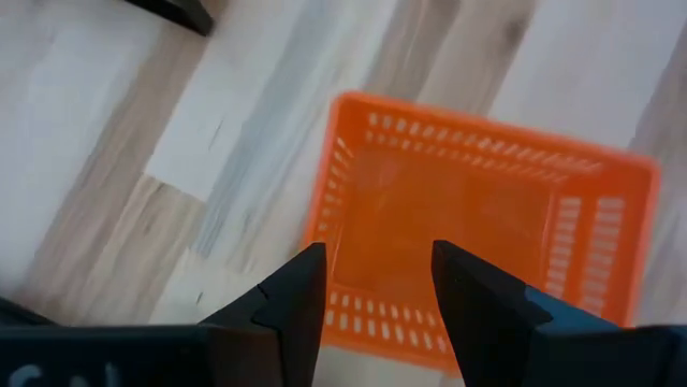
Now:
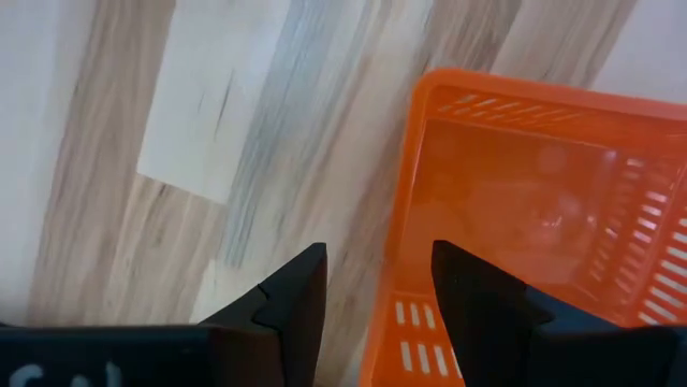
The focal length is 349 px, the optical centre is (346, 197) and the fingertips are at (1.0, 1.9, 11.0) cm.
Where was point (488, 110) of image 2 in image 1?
[399, 134]
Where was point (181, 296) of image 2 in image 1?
[156, 278]
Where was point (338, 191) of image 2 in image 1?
[293, 200]
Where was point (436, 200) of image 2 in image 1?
[365, 209]
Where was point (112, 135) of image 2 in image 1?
[133, 143]
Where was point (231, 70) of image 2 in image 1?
[225, 112]
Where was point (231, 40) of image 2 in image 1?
[230, 90]
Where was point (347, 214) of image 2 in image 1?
[297, 218]
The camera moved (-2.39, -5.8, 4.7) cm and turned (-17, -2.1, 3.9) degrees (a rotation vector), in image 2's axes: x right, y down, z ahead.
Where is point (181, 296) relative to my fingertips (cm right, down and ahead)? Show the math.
In image 1: (156, 278)
Lens distortion: small
Without the rotation = (156, 278) rotated by (17, 2.1, -3.9) degrees = (180, 184)
Disparity in y = 184 - 296 = -112 px
Pixels from centre = 184 - 197 = -13 px
Depth = (focal length × move down - pixels from centre × move ahead) / disparity = (349 × (-5.8) - (-13) × 4.7) / (-112) = (-2024.2 - (-61.1)) / (-112) = -1963.1 / (-112) = 17.5 cm
Right of the camera = (x - centre x) × depth / focal length = (181 - 346) × 17.5 / 349 = -8.3 cm
Down from the camera = (y - centre y) × depth / focal length = (296 - 197) × 17.5 / 349 = 5.0 cm
From the fingertips = (right, down, depth) - fingertips = (-8.3, 5.0, 17.5) - (1.0, 1.9, 11.0) = (-9.3, 3.1, 6.5) cm
Between the fingers? no
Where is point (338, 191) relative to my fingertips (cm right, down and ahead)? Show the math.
In image 1: (293, 200)
Lens distortion: small
Without the rotation = (293, 200) rotated by (17, 2.1, -3.9) degrees = (301, 97)
Disparity in y = 97 - 191 = -94 px
Pixels from centre = 97 - 197 = -100 px
Depth = (focal length × move down - pixels from centre × move ahead) / disparity = (349 × (-5.8) - (-100) × 4.7) / (-94) = (-2024.2 - (-470)) / (-94) = -1554.2 / (-94) = 16.5 cm
Right of the camera = (x - centre x) × depth / focal length = (338 - 346) × 16.5 / 349 = -0.4 cm
Down from the camera = (y - centre y) × depth / focal length = (191 - 197) × 16.5 / 349 = -0.3 cm
From the fingertips = (right, down, depth) - fingertips = (-0.4, -0.3, 16.5) - (1.0, 1.9, 11.0) = (-1.4, -2.2, 5.5) cm
Between the fingers? no
